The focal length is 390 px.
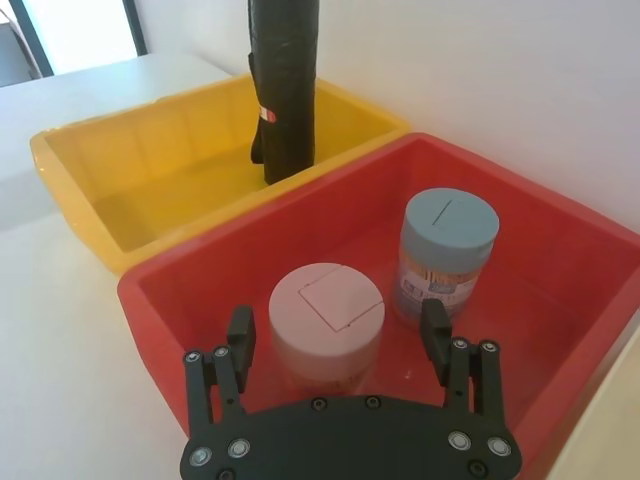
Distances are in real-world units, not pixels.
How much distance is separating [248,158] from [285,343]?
10.42 inches

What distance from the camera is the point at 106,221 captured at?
12.64 inches

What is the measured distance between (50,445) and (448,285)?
0.229 m

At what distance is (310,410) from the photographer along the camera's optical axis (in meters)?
0.114

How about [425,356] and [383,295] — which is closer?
[425,356]

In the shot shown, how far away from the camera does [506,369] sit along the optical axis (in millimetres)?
233

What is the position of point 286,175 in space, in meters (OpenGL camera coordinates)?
(-0.030, 0.055, -0.334)

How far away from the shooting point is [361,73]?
0.382m

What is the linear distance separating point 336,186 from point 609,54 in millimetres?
180

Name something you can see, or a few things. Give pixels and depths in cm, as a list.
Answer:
- pink-lidded jar (327,320): 15.9 cm
- red-and-white label (267,115): 30.3 cm
- blue-lidded jar (447,251): 19.5 cm

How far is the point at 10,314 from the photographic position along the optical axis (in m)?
0.260

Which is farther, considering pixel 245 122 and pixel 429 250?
pixel 245 122

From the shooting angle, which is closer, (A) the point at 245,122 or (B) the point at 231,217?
(B) the point at 231,217

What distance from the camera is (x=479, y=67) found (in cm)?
29.5

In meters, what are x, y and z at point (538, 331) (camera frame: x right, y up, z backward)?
(0.138, -0.058, -0.249)

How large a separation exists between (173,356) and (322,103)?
0.272m

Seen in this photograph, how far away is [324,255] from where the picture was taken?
0.289 m

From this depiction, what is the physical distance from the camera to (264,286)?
26.0 centimetres
